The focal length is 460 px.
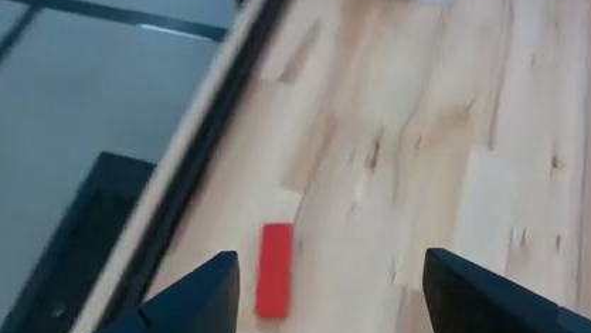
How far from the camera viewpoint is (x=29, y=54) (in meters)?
1.770

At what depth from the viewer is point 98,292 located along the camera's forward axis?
1.214ft

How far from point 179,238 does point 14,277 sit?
3.756 feet

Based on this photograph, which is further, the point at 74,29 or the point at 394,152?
the point at 74,29

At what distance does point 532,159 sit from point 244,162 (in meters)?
0.261

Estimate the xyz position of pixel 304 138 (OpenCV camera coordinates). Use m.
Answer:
(0.008, -0.027, 0.443)

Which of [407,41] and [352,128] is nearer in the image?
[352,128]

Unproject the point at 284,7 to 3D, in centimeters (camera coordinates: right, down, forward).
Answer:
(-1.3, -18.2, 53.9)

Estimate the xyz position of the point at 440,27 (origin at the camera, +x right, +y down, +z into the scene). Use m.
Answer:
(0.156, -0.150, 0.506)

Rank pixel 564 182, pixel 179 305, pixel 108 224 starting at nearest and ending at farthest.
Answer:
pixel 179 305 → pixel 564 182 → pixel 108 224

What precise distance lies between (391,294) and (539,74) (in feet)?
0.898

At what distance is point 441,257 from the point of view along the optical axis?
0.100 meters

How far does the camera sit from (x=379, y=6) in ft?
1.735

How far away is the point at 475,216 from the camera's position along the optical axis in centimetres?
38.9

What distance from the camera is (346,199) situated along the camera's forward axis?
1.332 ft

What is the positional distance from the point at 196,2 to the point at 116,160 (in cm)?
129.8

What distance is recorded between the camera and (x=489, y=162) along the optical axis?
41.6 centimetres

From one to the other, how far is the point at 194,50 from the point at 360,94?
4.499ft

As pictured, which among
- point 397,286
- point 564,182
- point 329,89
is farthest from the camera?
point 329,89

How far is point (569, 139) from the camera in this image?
0.421 m

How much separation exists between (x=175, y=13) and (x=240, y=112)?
1555 millimetres

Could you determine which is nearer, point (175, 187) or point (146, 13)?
point (175, 187)

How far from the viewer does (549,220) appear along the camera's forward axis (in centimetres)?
38.2
